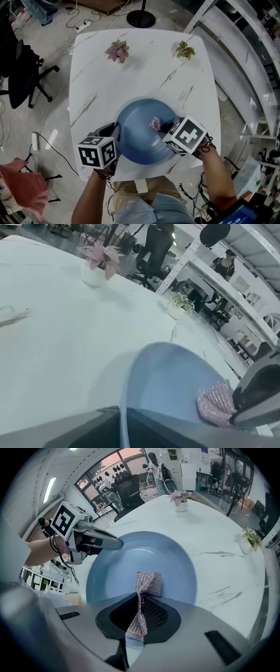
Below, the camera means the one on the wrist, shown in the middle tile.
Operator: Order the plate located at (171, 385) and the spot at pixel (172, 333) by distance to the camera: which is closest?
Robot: plate located at (171, 385)
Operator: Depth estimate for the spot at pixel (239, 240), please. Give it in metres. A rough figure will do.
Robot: 0.98
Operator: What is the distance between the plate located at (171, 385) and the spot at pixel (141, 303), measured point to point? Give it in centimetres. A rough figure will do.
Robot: 25
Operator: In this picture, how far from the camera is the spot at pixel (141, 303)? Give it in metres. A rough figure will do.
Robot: 0.38
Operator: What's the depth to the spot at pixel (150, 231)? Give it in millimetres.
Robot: 1824
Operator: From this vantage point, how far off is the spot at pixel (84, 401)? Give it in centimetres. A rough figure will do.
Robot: 11
